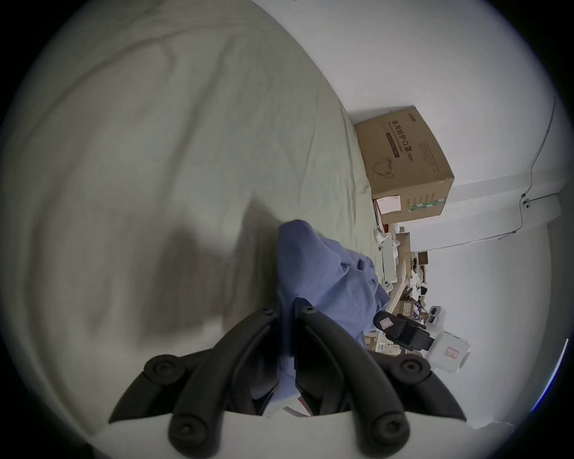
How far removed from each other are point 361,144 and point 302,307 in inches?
44.76

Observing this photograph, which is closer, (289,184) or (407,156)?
(289,184)

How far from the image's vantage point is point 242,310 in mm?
117

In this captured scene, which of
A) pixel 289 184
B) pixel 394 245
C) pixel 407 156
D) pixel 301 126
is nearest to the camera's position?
pixel 289 184

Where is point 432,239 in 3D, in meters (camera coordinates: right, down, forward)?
(2.444, 0.155, 2.180)

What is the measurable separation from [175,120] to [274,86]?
0.192 meters

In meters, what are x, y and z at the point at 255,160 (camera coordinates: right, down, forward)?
(-0.029, -0.065, 0.149)

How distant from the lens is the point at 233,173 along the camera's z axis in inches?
4.97

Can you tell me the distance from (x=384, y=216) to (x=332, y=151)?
0.902 meters

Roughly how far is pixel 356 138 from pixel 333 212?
2.850 feet

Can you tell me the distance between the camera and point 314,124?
296 mm

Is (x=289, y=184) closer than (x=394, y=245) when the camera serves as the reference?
Yes

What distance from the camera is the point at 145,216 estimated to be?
0.072 m

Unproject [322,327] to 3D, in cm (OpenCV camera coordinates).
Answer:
(1.6, 4.5, 6.9)

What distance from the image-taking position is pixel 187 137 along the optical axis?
9.4cm

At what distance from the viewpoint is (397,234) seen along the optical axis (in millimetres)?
1643

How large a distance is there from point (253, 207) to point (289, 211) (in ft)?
0.169

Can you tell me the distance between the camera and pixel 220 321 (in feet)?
0.329

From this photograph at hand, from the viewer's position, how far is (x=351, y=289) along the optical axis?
177 millimetres

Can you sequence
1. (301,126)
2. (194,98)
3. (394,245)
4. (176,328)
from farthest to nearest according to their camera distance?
(394,245)
(301,126)
(194,98)
(176,328)

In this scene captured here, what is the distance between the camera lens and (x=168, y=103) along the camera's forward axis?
7.9 centimetres

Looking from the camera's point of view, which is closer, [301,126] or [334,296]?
[334,296]

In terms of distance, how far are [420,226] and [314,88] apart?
287.4 centimetres
